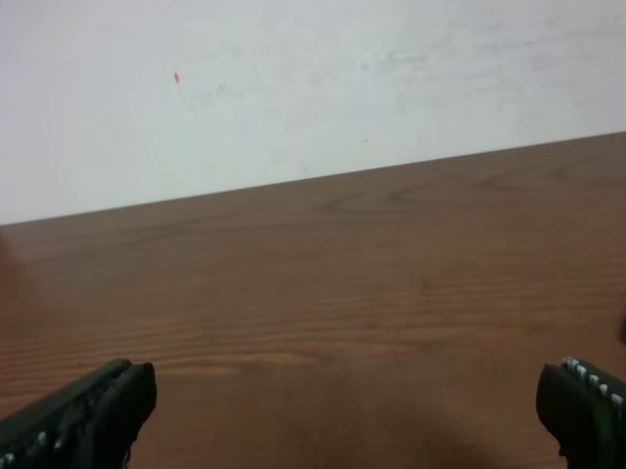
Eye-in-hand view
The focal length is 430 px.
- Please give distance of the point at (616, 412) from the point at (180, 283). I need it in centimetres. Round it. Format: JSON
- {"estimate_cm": 43}
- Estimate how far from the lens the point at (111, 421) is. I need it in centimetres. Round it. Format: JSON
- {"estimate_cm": 9}
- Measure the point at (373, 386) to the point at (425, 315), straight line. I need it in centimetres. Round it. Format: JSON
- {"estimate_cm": 8}
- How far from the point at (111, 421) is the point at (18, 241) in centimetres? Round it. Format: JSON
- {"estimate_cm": 65}
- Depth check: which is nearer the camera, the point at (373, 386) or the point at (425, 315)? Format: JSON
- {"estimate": "point at (373, 386)"}
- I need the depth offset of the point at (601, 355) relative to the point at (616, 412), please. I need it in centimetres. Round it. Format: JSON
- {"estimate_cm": 20}
